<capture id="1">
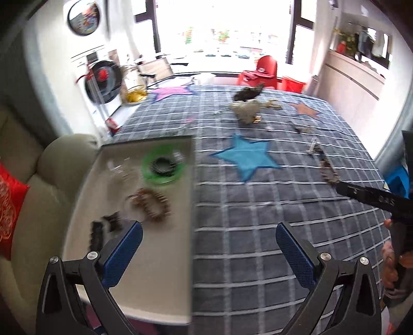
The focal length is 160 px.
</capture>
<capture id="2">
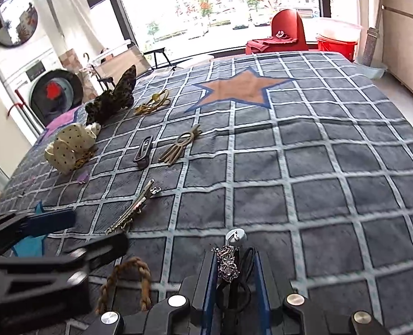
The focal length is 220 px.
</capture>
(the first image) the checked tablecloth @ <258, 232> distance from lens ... 20.7cm
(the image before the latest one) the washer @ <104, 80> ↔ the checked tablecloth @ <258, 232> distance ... 186.6cm
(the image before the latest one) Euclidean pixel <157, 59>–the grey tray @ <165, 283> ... 192.3cm
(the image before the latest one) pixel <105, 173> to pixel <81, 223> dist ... 11.5cm
